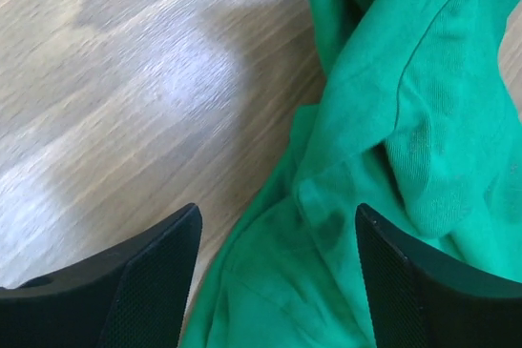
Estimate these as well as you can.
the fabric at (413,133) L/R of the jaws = right
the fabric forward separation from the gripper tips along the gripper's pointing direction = 1.8 cm
